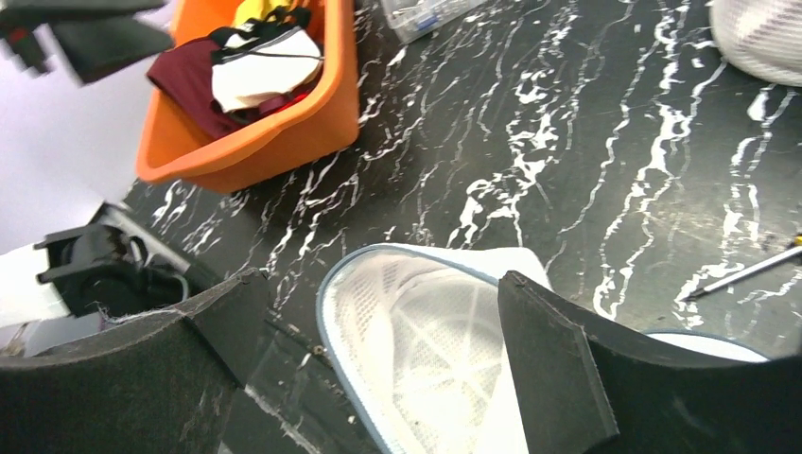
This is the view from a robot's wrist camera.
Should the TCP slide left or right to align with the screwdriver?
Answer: right
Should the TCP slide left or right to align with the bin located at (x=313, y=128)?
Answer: left
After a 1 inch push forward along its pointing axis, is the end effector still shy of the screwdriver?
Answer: yep
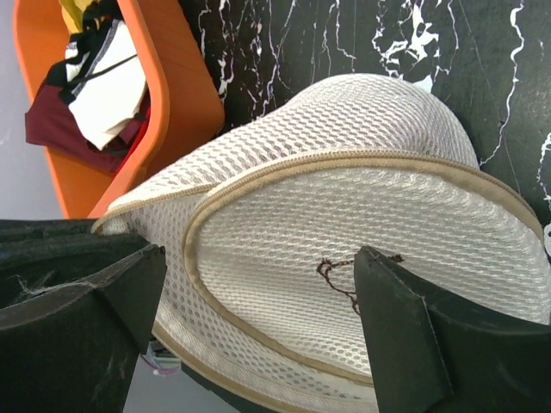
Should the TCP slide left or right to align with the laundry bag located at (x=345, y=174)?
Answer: right
